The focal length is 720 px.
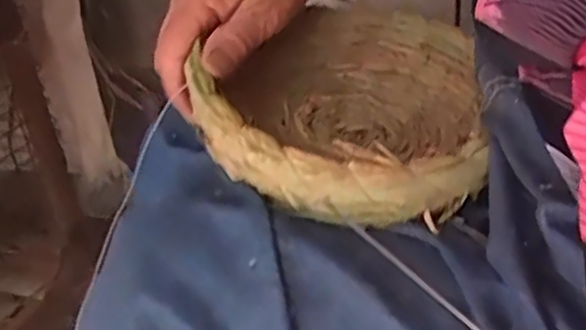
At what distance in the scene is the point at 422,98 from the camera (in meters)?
0.452

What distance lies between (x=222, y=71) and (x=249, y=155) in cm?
6.8

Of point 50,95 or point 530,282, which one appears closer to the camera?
point 530,282

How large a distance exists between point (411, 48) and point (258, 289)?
0.203 m

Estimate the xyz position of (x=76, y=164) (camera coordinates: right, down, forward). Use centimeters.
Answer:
(-24.0, -0.1, 79.9)

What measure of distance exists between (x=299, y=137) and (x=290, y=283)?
10.7cm

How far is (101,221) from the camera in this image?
83.6 cm

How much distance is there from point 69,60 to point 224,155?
17.54 inches

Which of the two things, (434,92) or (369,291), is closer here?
(369,291)

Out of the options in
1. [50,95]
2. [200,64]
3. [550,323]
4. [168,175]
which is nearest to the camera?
[550,323]

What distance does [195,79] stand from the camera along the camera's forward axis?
0.377 meters

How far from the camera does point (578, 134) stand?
25.3cm

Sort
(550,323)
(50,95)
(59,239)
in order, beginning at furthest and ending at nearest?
1. (59,239)
2. (50,95)
3. (550,323)

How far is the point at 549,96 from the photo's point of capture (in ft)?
1.075

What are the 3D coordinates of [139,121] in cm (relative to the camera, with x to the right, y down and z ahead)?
(-20.7, -5.9, 97.2)

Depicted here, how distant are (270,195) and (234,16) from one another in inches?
4.11

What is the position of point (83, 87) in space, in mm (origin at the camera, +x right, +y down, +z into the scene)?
(-224, -83, 769)

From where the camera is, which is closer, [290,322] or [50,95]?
[290,322]

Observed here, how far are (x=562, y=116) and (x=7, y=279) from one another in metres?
0.591

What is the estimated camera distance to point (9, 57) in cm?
71.5

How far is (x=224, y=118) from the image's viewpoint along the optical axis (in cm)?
34.5

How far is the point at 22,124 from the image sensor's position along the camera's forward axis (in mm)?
768

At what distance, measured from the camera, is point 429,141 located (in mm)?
412
